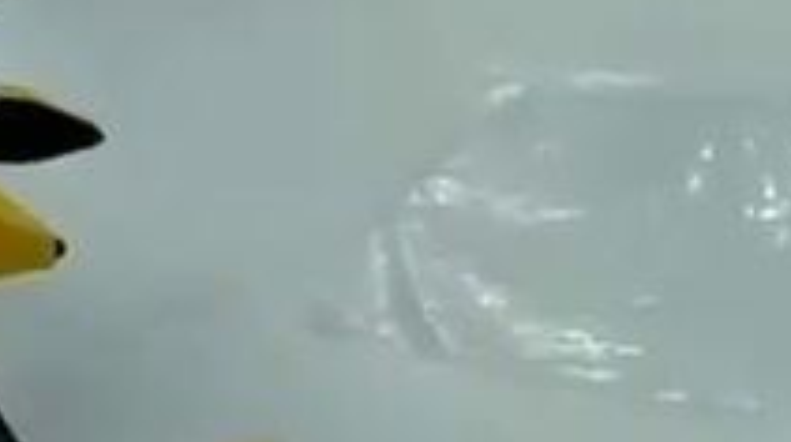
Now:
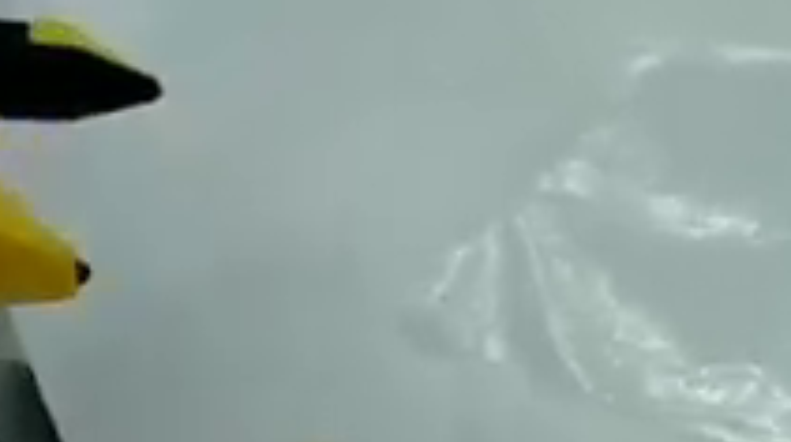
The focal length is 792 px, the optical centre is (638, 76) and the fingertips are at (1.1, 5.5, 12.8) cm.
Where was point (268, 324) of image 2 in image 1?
[193, 326]
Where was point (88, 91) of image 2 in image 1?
[42, 138]
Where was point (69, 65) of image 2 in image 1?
[29, 116]
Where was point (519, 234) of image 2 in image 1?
[397, 235]
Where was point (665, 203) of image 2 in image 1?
[520, 202]
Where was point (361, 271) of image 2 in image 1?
[269, 277]
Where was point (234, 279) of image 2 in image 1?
[162, 292]
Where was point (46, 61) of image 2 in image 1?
[10, 113]
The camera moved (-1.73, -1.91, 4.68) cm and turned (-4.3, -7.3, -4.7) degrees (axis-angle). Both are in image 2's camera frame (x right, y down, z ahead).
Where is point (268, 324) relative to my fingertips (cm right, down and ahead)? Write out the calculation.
Same point in image 1: (193, 326)
Lens distortion: too large to triangulate
Depth ≈ 24.1 cm
Right of the camera ≈ -12.7 cm
Down from the camera ≈ 8.5 cm
Offset = (right, down, depth) - fingertips = (-12.7, 8.5, 24.1) - (1.1, 5.5, 12.8) = (-13.8, 3.0, 11.3) cm
Between the fingers? no
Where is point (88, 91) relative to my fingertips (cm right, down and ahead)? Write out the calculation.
Same point in image 1: (42, 138)
Lens distortion: too large to triangulate
Depth ≈ 20.1 cm
Right of the camera ≈ -16.9 cm
Down from the camera ≈ 0.5 cm
Offset = (right, down, depth) - fingertips = (-16.9, 0.5, 20.1) - (1.1, 5.5, 12.8) = (-18.0, -5.0, 7.3) cm
Between the fingers? no
